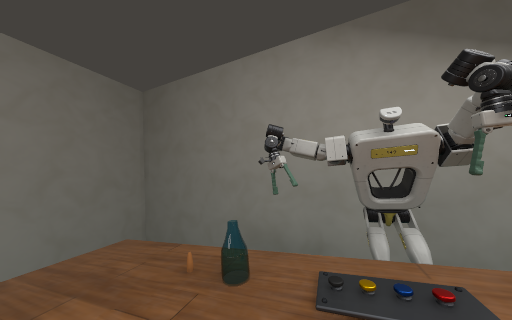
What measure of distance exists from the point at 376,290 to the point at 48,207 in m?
3.405

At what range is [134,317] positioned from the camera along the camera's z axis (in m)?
0.553

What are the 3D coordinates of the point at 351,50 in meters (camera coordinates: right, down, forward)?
(1.174, -1.346, 2.248)

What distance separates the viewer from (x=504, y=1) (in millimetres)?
1766

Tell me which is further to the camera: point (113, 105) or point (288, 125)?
point (113, 105)

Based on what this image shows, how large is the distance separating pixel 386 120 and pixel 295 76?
5.846 feet

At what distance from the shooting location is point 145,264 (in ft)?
2.994

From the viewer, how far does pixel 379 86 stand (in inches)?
83.35

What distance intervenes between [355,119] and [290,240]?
5.657ft

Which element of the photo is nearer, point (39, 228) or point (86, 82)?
point (39, 228)

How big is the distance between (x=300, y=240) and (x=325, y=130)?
4.736 feet

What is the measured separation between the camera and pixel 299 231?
2.365 metres

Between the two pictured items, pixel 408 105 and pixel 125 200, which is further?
pixel 125 200

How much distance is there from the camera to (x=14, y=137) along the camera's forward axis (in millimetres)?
2075

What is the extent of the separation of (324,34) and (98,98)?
137.36 inches

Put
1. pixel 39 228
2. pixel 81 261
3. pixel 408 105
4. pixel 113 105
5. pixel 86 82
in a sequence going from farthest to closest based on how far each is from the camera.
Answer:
pixel 113 105 > pixel 86 82 > pixel 39 228 > pixel 408 105 > pixel 81 261

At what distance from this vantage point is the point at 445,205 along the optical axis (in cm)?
184.8

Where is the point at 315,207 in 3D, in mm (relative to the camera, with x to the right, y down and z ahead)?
(751, 600, 2308)

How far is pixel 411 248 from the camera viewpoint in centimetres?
105.0

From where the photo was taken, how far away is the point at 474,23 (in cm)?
183.8

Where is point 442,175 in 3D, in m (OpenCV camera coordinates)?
(1.906, 0.158, 1.869)

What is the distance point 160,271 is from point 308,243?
193.1cm

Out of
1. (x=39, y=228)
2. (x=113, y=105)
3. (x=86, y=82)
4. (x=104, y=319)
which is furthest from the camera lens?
(x=113, y=105)
